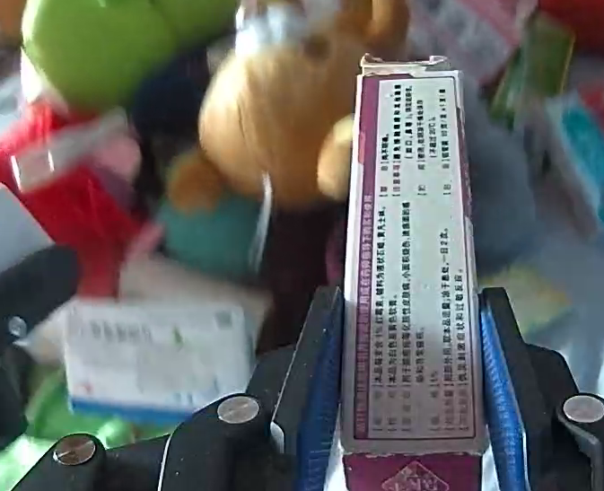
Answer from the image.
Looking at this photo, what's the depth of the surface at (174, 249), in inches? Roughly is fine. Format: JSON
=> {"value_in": 14}
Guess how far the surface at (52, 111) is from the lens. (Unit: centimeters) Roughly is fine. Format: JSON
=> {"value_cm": 34}
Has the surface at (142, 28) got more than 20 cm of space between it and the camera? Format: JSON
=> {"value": true}
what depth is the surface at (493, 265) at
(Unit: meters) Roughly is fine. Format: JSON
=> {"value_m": 0.36}
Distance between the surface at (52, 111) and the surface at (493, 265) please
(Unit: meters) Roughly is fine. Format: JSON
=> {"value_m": 0.31}
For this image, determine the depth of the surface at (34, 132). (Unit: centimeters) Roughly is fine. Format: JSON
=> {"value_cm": 34}
